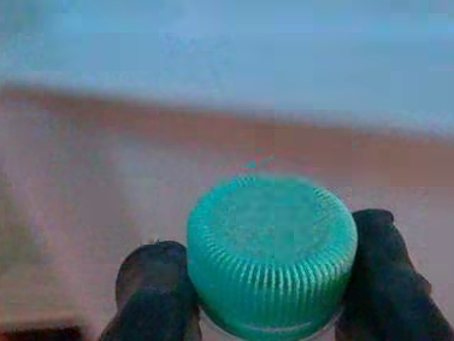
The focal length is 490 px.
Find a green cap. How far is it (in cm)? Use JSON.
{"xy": [272, 239], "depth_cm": 8.1}
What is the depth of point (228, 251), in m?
0.08
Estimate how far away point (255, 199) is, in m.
0.09
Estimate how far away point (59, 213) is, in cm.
35.1
